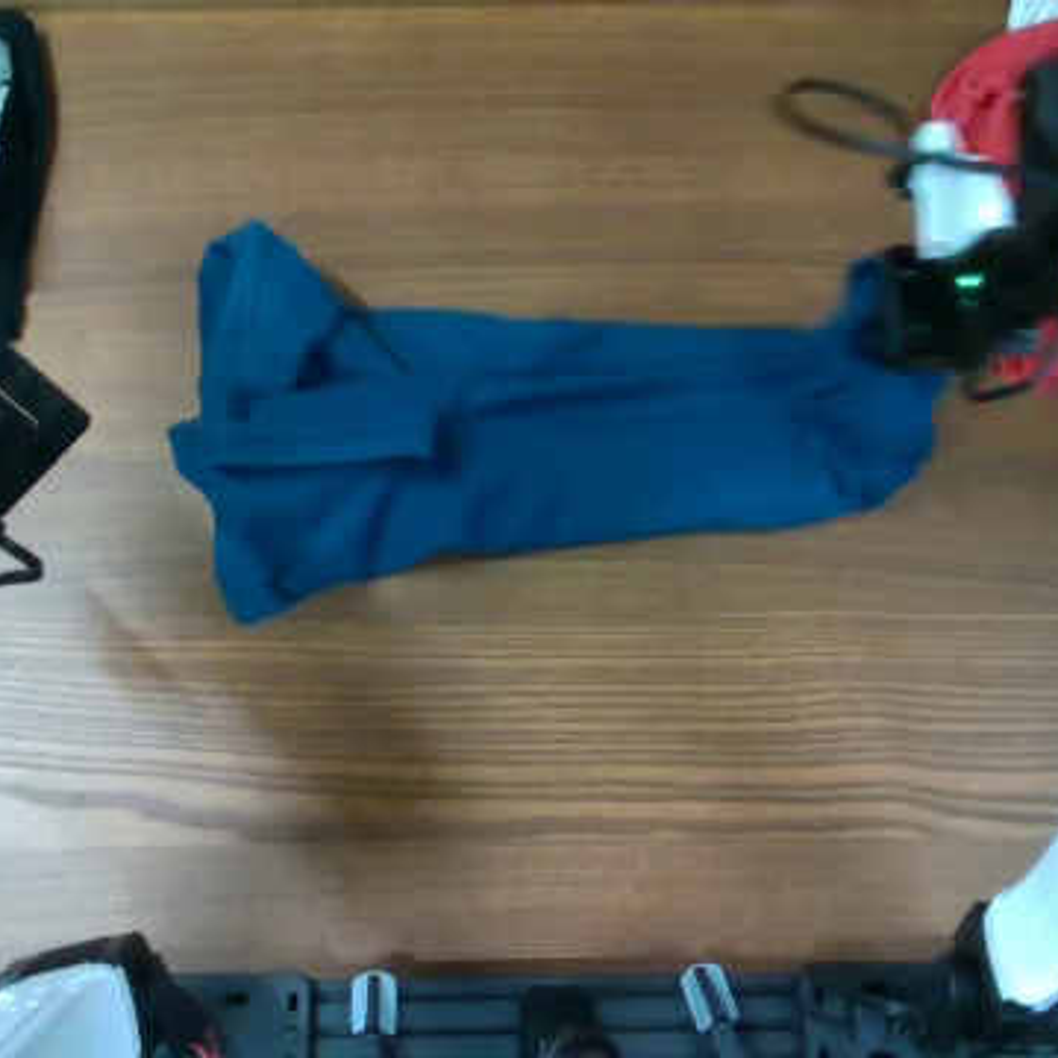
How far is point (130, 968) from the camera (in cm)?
68.8
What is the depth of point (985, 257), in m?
0.726
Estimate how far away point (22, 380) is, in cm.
71.6
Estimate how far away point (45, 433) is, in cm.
72.5
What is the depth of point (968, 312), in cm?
73.4
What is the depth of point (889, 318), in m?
0.757
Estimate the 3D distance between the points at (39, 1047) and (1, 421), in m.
0.312
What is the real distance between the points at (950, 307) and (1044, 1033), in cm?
38.5
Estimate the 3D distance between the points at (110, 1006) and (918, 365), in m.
0.553
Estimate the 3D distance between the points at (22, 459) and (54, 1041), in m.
0.292
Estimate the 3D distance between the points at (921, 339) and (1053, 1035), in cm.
37.7
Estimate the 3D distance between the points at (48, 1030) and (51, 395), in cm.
32.4
